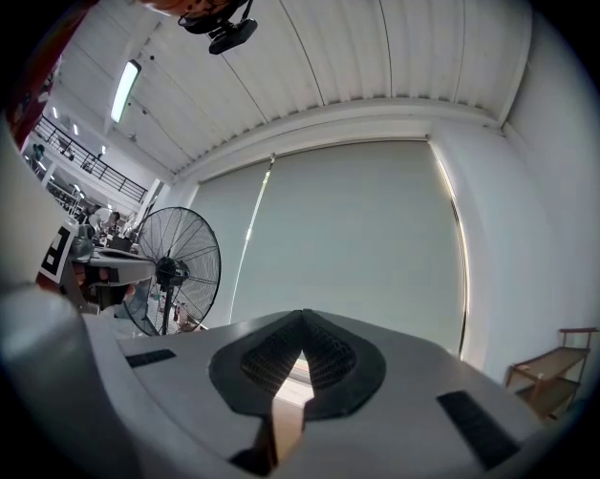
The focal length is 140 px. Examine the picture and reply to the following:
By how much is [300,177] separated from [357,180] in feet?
1.836

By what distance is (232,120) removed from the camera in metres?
1.458

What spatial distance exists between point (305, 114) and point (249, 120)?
2.400 ft

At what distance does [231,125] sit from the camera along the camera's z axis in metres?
1.523

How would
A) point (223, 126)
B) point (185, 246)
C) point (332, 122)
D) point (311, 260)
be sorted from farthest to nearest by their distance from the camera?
point (223, 126) > point (332, 122) > point (311, 260) > point (185, 246)

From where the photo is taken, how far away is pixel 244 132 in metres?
1.628

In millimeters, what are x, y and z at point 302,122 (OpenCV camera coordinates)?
(20, -1237, 1267)

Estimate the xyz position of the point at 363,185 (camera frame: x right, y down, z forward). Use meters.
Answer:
(0.521, -0.444, 1.078)

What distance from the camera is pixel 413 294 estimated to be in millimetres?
707

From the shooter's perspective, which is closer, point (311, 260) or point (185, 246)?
point (185, 246)

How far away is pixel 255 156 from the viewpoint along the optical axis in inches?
65.38

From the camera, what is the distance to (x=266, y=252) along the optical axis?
119.8cm

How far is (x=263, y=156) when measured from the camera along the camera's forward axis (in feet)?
5.411

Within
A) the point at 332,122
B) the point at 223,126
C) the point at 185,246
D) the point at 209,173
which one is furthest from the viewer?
the point at 209,173

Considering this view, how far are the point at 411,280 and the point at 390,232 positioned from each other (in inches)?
13.51

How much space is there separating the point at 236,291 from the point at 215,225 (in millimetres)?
900

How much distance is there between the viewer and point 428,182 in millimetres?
873

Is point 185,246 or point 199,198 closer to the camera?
point 185,246

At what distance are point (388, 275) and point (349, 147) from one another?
1271mm

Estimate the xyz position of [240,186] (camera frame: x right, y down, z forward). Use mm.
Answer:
(-762, -674, 1695)

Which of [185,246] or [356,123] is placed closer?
[185,246]

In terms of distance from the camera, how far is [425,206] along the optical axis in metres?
0.834

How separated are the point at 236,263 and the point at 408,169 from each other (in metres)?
1.759
